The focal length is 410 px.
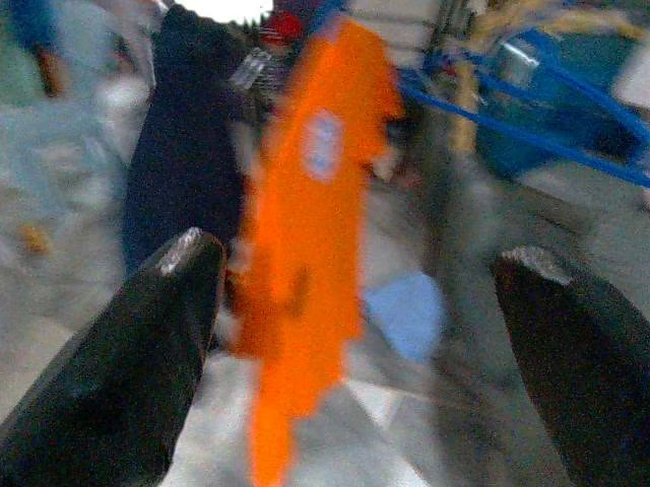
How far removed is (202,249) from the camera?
0.09m

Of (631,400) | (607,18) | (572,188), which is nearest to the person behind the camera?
(631,400)

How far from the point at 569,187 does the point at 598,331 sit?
88.5 cm

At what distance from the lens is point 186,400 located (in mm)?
78

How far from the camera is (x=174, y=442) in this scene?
0.08m

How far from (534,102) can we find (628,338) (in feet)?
3.17

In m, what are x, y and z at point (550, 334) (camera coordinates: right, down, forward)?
(0.043, 0.018, 0.078)

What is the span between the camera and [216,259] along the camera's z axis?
0.09 metres

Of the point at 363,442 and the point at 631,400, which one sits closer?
the point at 631,400

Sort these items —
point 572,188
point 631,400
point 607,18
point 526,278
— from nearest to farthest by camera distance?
point 631,400 → point 526,278 → point 572,188 → point 607,18

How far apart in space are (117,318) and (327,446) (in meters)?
0.93

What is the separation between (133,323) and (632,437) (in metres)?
0.08

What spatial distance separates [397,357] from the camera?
1.09 metres

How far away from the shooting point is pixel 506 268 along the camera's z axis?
96mm

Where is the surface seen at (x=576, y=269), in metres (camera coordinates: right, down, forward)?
(0.050, 0.006, 0.082)

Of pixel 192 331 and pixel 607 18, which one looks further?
pixel 607 18

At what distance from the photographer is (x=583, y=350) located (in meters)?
0.07

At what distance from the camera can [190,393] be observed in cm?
8.0

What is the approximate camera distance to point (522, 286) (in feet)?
0.29

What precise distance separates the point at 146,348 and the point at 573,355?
72mm

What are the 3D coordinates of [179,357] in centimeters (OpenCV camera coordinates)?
(-2.6, 2.1, 7.4)

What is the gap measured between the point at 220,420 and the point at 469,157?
34.09 inches

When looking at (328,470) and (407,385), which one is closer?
(328,470)
